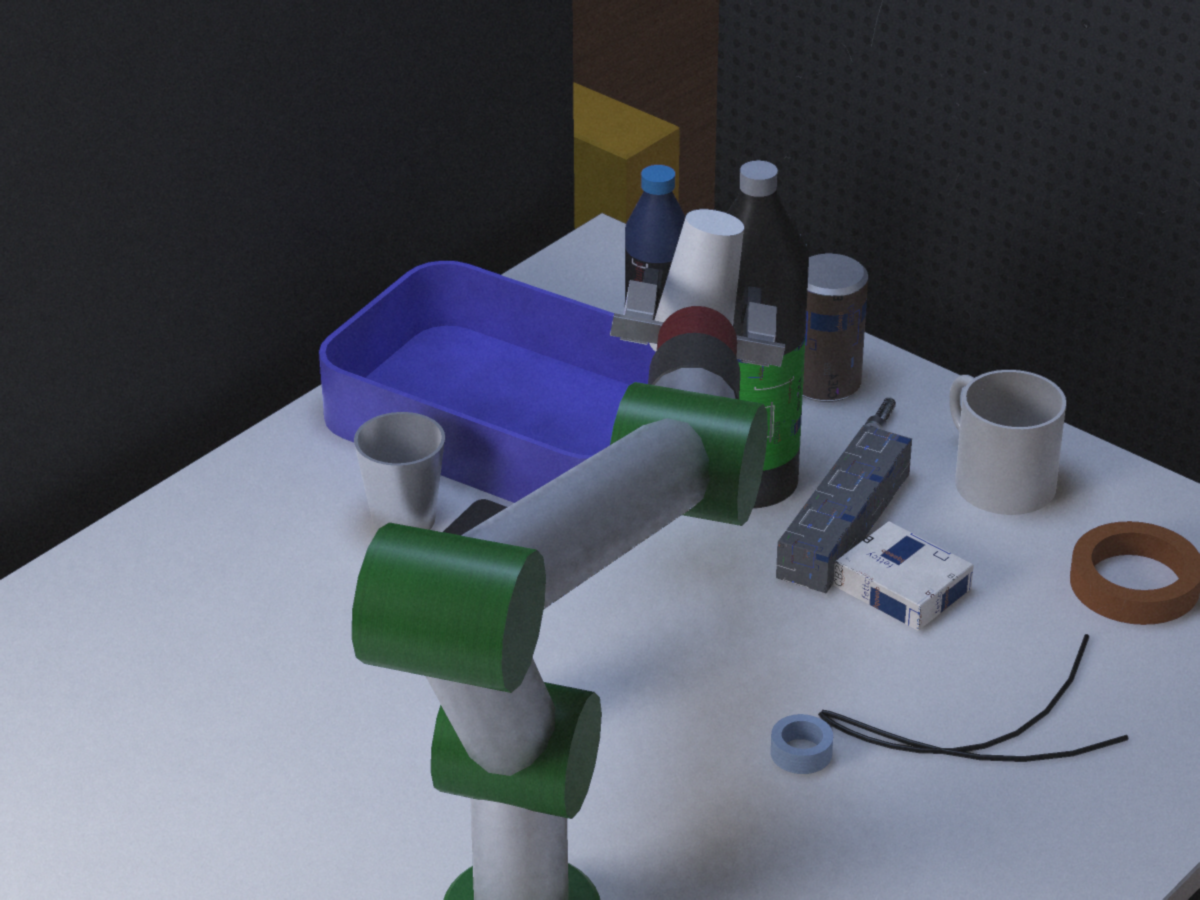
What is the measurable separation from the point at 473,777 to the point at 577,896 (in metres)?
0.18

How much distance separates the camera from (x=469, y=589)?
1684 mm

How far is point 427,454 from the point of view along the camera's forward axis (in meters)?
2.44

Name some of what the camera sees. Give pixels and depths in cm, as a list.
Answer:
- box (843, 507): 240.0 cm

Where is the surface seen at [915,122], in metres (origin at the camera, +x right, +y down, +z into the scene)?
(0.307, -0.318, 2.786)

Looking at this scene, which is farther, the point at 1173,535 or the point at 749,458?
the point at 1173,535

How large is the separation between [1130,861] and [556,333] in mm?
783

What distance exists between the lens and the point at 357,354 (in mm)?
2594

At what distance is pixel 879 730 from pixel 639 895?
256 mm

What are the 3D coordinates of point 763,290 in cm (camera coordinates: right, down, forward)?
(13.3, -13.0, 233.2)

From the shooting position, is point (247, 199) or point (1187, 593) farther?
point (247, 199)

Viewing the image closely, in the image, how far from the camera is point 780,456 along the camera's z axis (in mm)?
2441

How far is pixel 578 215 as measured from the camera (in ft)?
12.49

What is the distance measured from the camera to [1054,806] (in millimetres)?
2165

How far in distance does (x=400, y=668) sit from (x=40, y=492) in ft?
2.69

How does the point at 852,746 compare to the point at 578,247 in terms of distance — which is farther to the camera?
the point at 578,247

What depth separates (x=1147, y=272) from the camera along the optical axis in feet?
8.79

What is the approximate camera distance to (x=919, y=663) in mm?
2299
